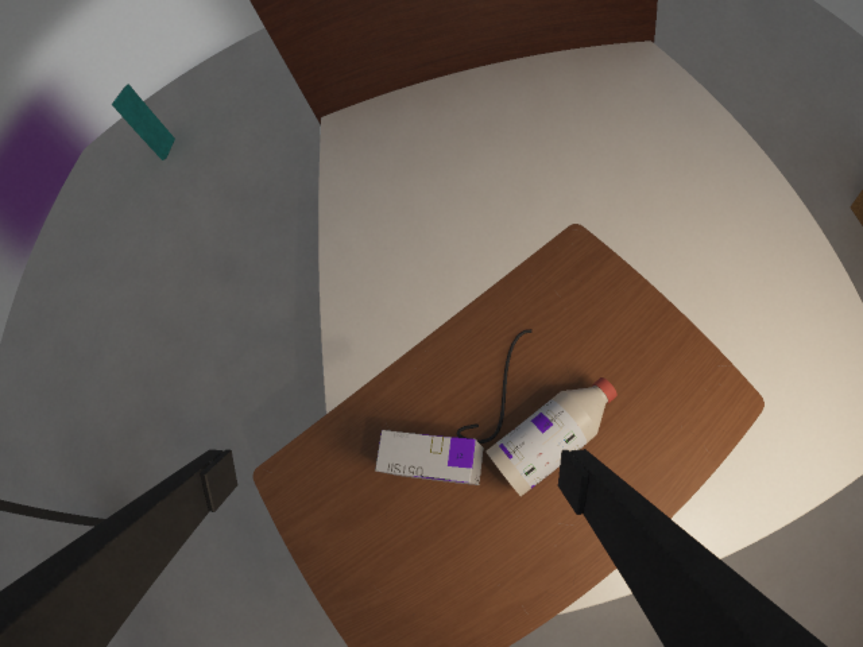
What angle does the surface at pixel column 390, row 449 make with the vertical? 90°
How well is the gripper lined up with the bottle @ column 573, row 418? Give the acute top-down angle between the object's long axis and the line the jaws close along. 33°
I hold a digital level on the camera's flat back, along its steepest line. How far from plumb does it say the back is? 61°
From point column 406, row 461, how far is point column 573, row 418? 19 centimeters
